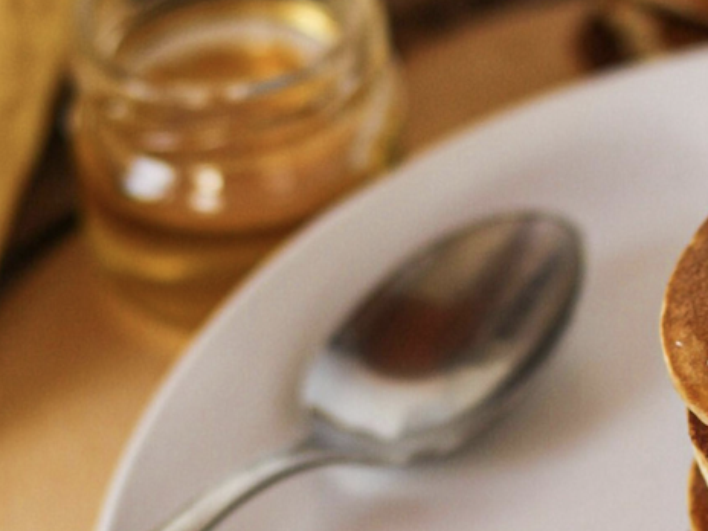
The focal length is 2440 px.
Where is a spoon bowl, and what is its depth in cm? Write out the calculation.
Pixel: (447, 337)
Edges: (325, 441), (572, 231)
Apparent size = √((572 − 325)² + (441 − 231)²) = 324 px
Real size ≈ 4.9 cm
Distance from the camera = focal length × real size / apparent size = 2440 × 4.9 / 324 = 36.9 cm
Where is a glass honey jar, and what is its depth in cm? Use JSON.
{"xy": [225, 99], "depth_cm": 38.2}
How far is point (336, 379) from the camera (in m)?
0.366
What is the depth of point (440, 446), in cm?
36.0
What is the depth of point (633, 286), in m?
0.387
